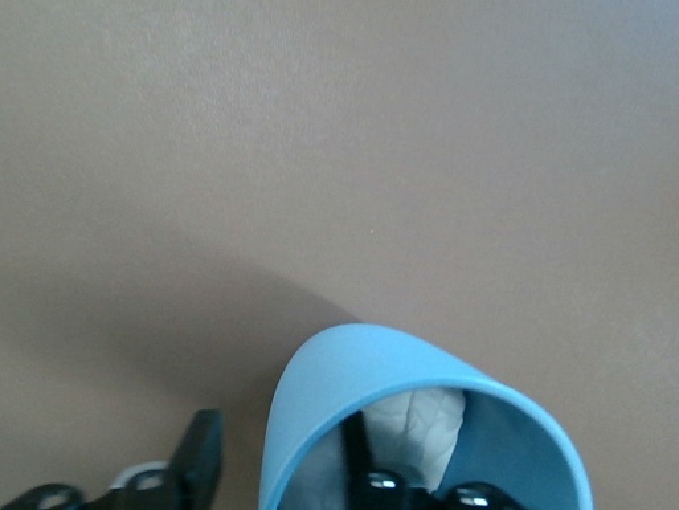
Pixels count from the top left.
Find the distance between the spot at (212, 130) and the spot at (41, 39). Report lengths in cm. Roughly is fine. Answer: 7 centimetres
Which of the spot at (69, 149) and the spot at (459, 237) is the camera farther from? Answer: the spot at (459, 237)
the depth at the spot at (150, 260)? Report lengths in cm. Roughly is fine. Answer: 20 centimetres
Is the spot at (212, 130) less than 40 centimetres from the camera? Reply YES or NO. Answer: YES
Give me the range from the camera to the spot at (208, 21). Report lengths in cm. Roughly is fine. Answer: 20 centimetres
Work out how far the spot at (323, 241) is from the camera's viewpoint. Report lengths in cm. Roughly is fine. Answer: 21 centimetres
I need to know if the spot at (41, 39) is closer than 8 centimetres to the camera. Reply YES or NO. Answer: NO
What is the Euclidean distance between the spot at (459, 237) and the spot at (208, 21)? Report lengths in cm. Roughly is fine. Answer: 13 centimetres
